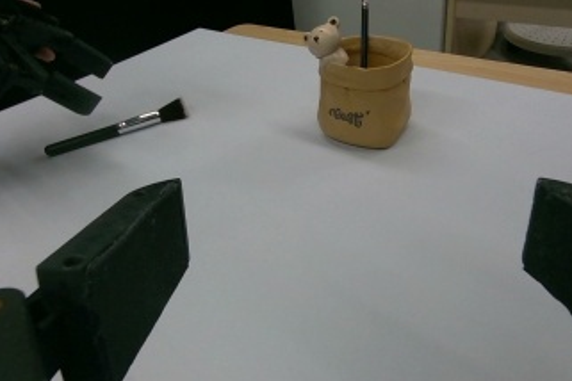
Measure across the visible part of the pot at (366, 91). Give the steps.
True span: about 7.4 cm
Edge pixels: (320, 90), (409, 93)
Apparent span = sqrt((409 - 320)^2 + (93 - 90)^2) = 89 px
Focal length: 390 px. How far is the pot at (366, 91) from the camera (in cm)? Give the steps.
Depth = focal length * true span / apparent span = 390 * 7.4 / 89 = 32.4 cm
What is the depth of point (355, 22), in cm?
165.8
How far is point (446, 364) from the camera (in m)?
0.19
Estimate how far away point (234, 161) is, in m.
0.35
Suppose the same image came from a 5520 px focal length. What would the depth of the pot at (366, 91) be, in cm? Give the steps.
Depth = focal length * true span / apparent span = 5520 * 7.4 / 89 = 459.0 cm
